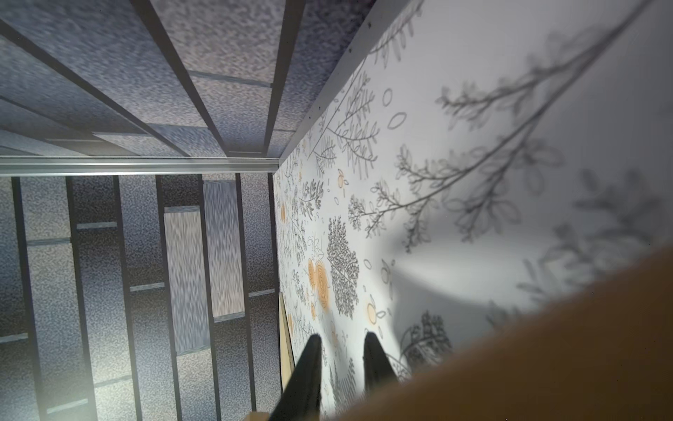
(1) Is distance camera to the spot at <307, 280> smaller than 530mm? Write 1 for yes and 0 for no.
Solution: 1
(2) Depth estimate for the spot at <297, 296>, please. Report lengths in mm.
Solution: 366mm
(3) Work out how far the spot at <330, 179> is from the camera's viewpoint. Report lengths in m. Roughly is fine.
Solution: 0.17m
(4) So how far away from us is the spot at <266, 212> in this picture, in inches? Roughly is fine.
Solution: 27in
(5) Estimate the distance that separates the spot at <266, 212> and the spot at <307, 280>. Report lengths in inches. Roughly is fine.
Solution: 18in
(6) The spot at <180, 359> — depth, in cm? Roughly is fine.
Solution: 62cm
